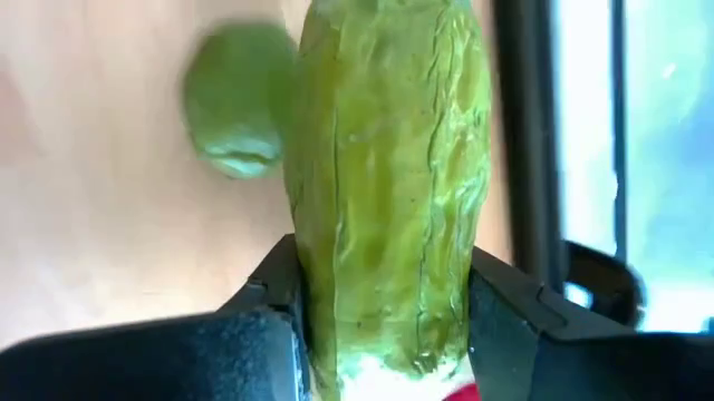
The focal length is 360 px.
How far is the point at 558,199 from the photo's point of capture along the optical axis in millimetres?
192

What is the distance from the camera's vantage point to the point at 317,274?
0.253ft

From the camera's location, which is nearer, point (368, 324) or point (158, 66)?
point (368, 324)

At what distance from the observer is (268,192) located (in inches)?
6.10

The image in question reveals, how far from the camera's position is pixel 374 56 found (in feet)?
0.212

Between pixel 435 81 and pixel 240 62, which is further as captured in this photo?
pixel 240 62

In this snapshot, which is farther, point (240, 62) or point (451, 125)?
point (240, 62)

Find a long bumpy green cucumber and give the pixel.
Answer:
(384, 167)

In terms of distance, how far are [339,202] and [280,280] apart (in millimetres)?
21

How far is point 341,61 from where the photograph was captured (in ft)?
0.212

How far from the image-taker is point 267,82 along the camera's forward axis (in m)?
0.128

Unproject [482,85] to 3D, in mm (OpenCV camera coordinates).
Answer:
(25, -23, 72)

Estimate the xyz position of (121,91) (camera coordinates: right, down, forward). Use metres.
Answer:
(-0.085, -0.039, 0.129)

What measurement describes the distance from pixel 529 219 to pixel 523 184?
2.0cm

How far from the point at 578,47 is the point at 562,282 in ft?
0.419

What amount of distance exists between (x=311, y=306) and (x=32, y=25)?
13.4 cm

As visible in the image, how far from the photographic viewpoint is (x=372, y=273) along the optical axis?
0.073 metres

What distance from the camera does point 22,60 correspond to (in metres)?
0.118
